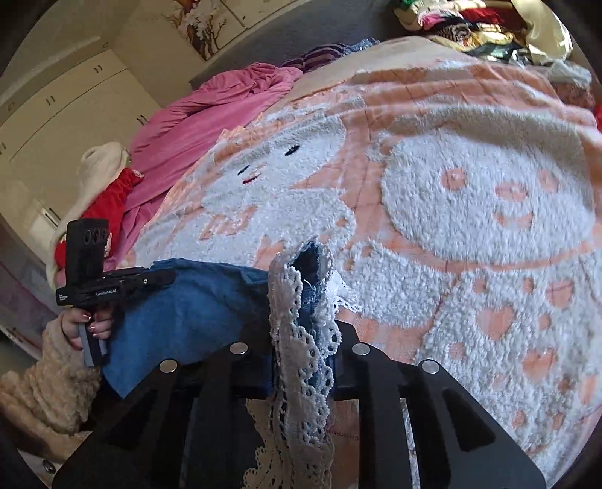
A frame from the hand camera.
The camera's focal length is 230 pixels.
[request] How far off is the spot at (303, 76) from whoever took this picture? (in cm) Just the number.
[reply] 119.8
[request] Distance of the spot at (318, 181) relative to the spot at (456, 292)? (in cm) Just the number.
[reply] 18.6
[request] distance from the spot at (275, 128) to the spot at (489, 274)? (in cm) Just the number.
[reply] 52.2
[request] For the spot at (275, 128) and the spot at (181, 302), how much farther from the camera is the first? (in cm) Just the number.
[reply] 27.9
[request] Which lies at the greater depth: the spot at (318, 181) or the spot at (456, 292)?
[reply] spot at (318, 181)
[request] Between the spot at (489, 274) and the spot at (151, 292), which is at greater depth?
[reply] spot at (151, 292)
